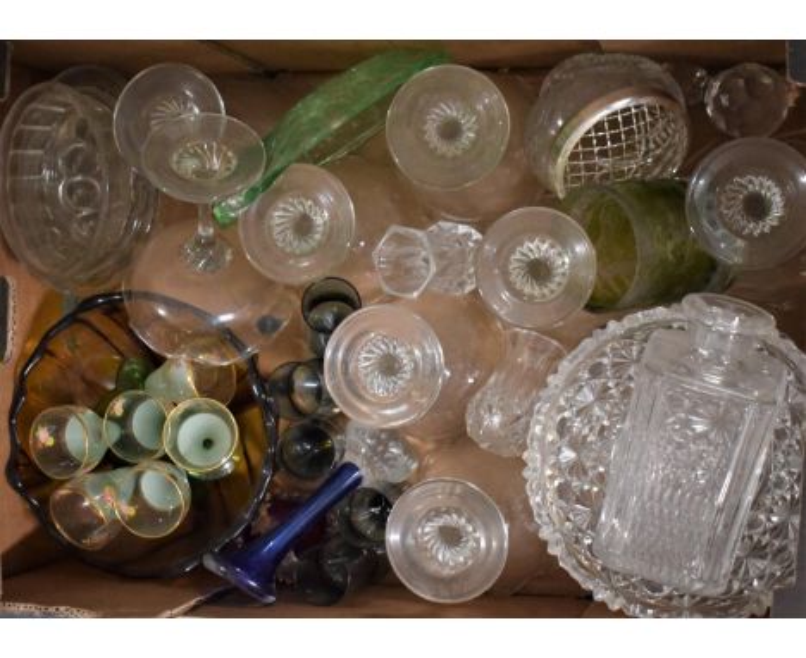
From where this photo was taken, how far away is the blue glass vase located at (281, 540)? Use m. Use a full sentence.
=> In camera coordinates, the blue glass vase located at (281, 540) has a depth of 1.163 m.
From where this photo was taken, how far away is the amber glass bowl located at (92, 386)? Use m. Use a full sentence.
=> In camera coordinates, the amber glass bowl located at (92, 386) has a depth of 1.232 m.
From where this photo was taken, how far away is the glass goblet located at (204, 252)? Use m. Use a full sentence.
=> In camera coordinates, the glass goblet located at (204, 252) has a depth of 1.158 m.
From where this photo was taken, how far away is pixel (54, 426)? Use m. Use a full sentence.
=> In camera coordinates, pixel (54, 426) has a depth of 1.165 m.
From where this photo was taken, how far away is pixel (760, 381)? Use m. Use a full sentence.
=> In camera coordinates, pixel (760, 381) has a depth of 1.035 m.
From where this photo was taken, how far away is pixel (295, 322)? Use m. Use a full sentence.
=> In camera coordinates, pixel (295, 322) has a depth of 1.218 m.
